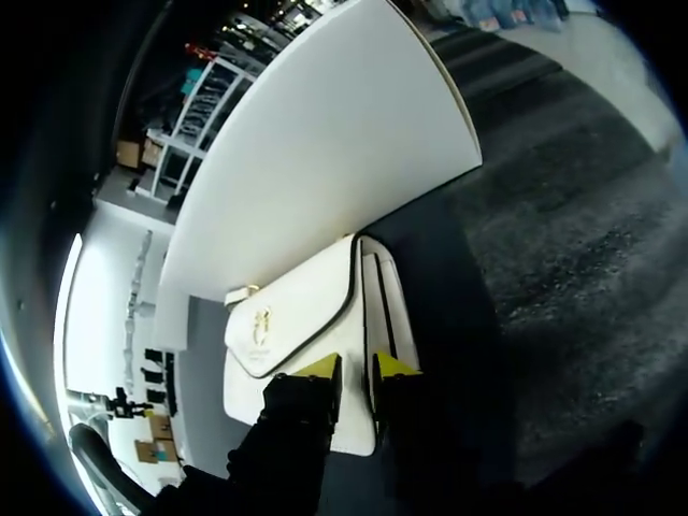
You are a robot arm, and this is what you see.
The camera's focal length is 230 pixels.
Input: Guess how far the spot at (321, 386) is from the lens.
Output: around 3.1 inches
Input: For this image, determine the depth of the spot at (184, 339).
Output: around 25.6 inches
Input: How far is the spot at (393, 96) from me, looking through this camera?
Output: around 4.0 inches
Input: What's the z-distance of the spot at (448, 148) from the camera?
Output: around 5.4 inches
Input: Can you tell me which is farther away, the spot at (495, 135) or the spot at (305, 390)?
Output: the spot at (495, 135)
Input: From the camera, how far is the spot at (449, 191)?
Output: around 6.3 inches
